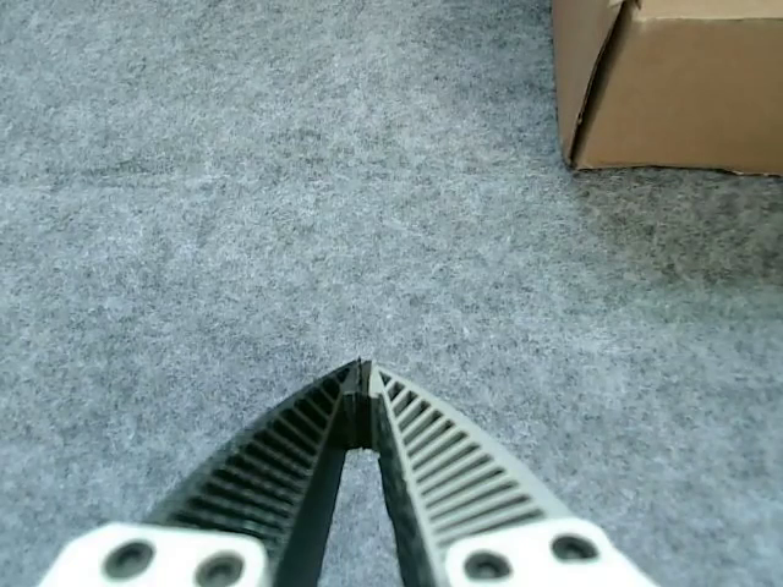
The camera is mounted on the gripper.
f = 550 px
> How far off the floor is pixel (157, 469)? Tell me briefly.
It's 0.0in up.
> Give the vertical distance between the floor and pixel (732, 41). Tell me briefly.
It's 2.1in up.
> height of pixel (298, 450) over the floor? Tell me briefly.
Its height is 2.2in.
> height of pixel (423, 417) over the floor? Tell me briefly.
Its height is 1.9in.
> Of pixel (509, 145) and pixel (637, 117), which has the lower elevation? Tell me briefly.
Pixel (509, 145) is lower.
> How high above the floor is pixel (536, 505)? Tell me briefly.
It's 2.6in up.
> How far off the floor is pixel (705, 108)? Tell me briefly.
Its height is 1.2in.
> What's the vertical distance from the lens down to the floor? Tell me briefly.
The camera is at 6.1in.
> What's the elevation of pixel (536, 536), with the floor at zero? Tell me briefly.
Its height is 2.9in.
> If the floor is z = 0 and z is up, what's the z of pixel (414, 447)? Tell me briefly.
It's 2.1in up.
